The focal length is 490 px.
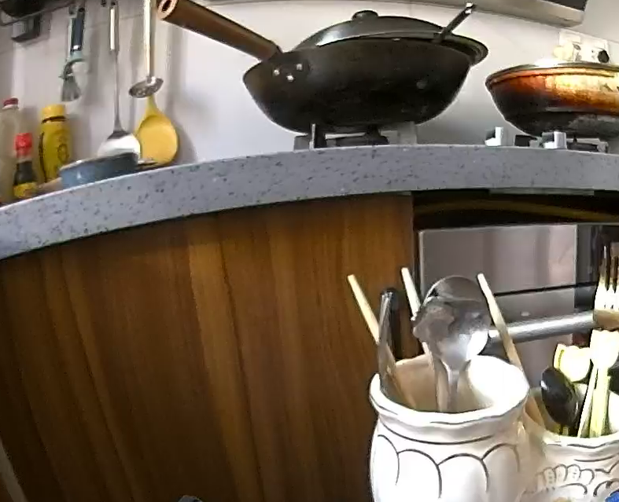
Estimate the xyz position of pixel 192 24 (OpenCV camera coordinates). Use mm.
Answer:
(-137, -253, 485)

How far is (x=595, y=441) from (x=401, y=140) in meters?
0.567

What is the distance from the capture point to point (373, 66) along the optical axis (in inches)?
23.84

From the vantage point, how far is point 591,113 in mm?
704

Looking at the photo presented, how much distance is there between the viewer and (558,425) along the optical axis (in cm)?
26.6

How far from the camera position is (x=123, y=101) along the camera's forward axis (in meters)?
0.908

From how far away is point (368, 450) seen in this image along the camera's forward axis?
48.5 centimetres

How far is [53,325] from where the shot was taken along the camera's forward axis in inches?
16.32

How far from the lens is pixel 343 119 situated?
0.683 m

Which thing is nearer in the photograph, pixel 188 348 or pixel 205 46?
pixel 188 348

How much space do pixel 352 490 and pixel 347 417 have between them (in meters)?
0.093

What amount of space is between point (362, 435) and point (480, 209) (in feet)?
0.936

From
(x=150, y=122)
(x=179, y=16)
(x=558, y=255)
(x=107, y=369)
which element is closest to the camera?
(x=107, y=369)

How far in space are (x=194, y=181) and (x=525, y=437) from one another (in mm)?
316

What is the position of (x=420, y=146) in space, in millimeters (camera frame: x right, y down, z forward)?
(96, -98, 429)

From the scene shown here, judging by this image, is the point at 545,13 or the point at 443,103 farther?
the point at 545,13

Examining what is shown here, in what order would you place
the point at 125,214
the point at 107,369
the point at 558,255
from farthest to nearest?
the point at 558,255, the point at 107,369, the point at 125,214

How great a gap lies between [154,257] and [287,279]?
0.412 feet

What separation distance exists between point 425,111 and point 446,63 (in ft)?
0.275

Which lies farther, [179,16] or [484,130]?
[484,130]

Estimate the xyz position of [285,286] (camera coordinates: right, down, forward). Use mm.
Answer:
(-23, 32, 451)

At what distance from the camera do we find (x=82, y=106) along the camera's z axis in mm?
896

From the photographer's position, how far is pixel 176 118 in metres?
0.949
